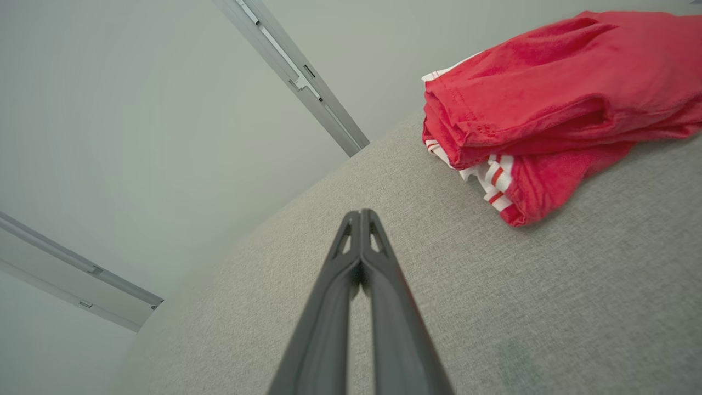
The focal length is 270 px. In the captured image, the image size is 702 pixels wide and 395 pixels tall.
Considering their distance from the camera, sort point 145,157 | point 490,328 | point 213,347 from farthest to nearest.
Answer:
point 145,157, point 213,347, point 490,328

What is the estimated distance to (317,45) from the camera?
62.2 centimetres

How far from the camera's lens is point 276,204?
0.855m

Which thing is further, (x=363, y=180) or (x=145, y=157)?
(x=145, y=157)

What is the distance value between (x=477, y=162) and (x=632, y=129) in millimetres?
90

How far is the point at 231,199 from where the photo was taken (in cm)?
83.5

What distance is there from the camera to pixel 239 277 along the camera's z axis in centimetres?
40.0

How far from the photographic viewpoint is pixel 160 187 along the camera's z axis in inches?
31.12

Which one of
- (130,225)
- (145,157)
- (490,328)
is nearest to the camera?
(490,328)

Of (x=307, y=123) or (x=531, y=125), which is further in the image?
(x=307, y=123)

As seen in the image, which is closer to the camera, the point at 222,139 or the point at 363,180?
the point at 363,180

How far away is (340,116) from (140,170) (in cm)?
58.9

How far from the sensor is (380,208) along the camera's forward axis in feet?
0.972

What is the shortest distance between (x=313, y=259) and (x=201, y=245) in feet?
2.599

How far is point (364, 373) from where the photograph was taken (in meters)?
0.190

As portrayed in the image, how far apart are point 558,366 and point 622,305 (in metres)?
0.046

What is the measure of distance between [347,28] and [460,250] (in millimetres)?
590

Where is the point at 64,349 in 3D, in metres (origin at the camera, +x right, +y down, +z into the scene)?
(-0.859, 0.455, 0.752)

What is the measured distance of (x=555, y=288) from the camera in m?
0.155

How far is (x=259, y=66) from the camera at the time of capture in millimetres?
631

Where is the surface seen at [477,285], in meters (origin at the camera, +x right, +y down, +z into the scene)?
(0.086, 0.059, 0.182)

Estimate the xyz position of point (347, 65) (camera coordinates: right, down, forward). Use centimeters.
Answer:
(-0.8, -32.0, 65.1)

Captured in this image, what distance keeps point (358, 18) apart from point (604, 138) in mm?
580
